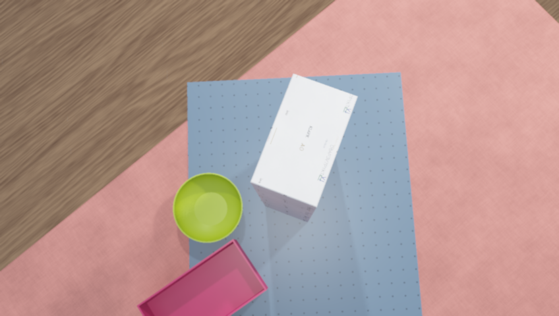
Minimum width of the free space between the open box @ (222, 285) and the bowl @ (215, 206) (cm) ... 0.8
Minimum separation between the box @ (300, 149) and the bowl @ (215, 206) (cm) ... 2.7
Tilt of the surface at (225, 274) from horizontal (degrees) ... 0
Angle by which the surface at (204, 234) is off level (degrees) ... 38
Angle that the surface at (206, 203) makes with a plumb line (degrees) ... 90
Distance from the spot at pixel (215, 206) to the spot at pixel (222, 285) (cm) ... 9.9
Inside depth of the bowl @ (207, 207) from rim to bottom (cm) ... 2.3
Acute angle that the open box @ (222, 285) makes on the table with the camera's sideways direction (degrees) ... 35
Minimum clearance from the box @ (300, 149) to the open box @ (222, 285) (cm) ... 5.6
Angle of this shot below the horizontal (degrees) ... 80
